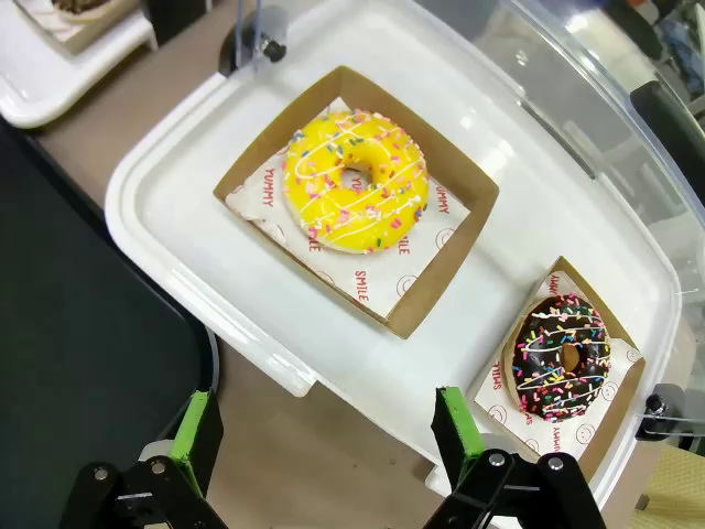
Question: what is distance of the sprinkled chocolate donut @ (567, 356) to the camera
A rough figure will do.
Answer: 0.25 metres

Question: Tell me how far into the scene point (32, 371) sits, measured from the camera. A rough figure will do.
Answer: 0.20 metres

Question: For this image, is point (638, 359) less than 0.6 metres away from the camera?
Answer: yes

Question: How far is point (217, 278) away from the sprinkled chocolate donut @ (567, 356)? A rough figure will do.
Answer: 0.24 metres

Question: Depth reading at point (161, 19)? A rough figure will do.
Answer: 0.23 metres

